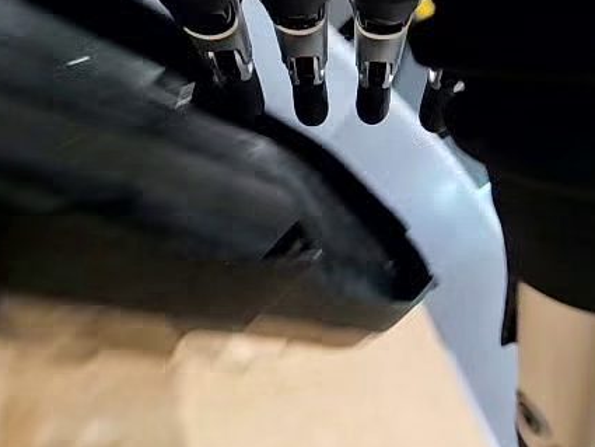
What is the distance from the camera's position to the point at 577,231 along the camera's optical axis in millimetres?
57

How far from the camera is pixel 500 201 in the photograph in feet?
0.216

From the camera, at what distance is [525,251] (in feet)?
0.215

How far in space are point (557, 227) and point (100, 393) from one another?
204 millimetres

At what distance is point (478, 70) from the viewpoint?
56mm

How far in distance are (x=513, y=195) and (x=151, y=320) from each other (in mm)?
209

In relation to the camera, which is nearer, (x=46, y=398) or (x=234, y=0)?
(x=234, y=0)

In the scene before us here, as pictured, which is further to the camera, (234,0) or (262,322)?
(262,322)

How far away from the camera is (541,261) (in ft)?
0.209

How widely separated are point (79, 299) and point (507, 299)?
0.191m

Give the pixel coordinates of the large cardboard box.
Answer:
(198,432)

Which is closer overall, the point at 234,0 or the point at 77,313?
the point at 234,0

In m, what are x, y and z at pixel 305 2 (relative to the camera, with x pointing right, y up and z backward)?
(0.003, 0.073, -0.143)

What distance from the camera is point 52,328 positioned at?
0.206 meters

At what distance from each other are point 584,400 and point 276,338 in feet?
0.768

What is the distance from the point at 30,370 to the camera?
192mm

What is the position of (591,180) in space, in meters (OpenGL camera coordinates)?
(0.036, 0.005, -0.051)

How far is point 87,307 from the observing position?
215mm
